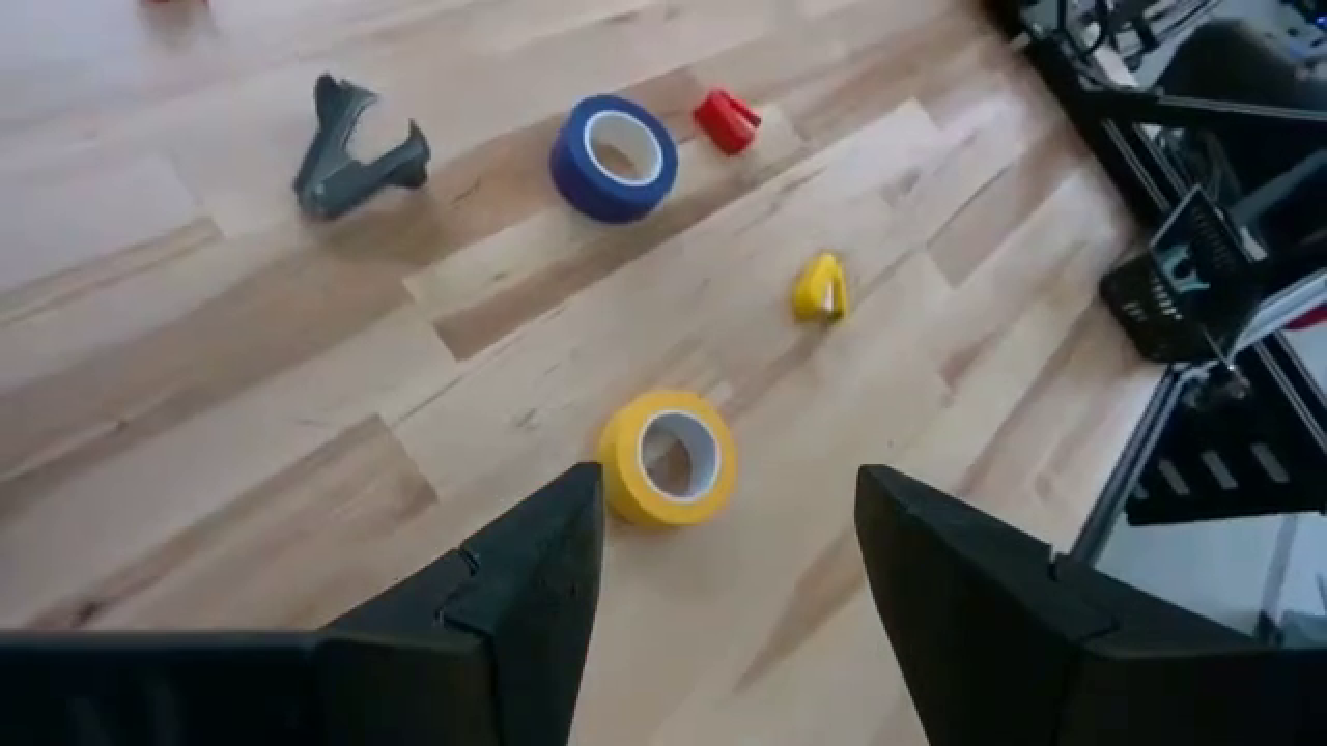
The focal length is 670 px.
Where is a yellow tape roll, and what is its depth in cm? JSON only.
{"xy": [674, 413], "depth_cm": 31.8}
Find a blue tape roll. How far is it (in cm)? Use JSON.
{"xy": [614, 197], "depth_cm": 34.1}
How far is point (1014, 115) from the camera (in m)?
0.623
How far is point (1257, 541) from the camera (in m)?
2.736
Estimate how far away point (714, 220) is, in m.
0.401
